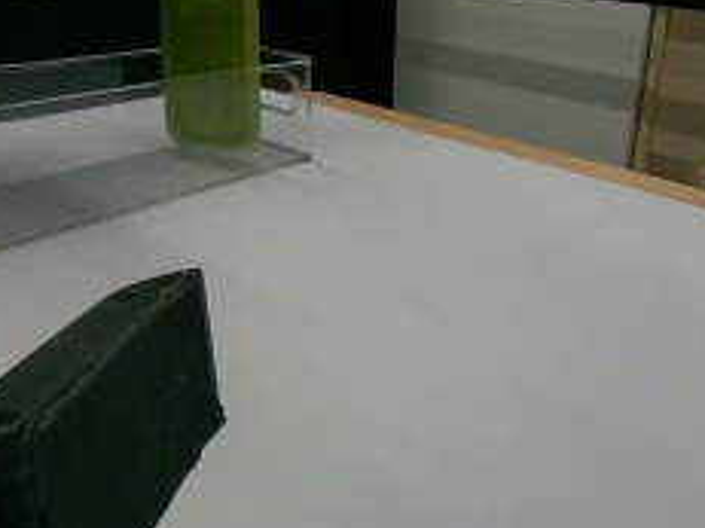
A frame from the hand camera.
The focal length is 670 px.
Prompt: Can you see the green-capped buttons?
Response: No

